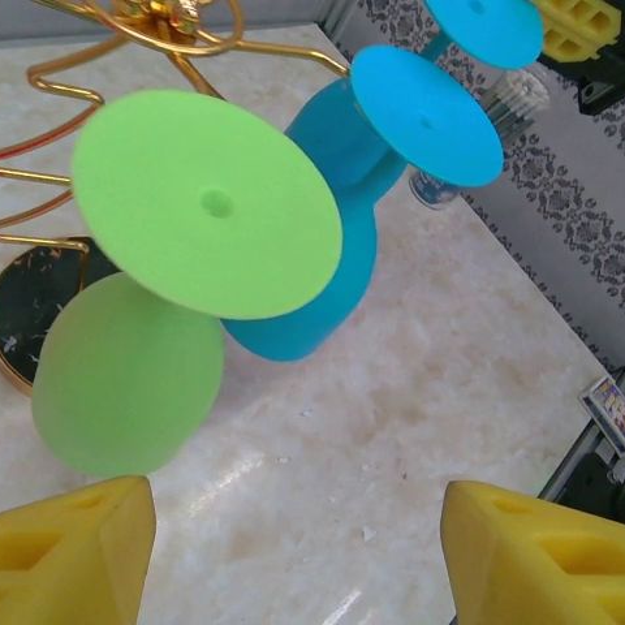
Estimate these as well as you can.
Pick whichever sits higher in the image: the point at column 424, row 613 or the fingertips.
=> The fingertips
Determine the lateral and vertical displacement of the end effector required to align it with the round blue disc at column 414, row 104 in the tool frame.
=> Right: 47 mm and up: 58 mm
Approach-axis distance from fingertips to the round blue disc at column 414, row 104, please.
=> 158 mm
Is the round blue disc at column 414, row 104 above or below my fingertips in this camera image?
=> Above
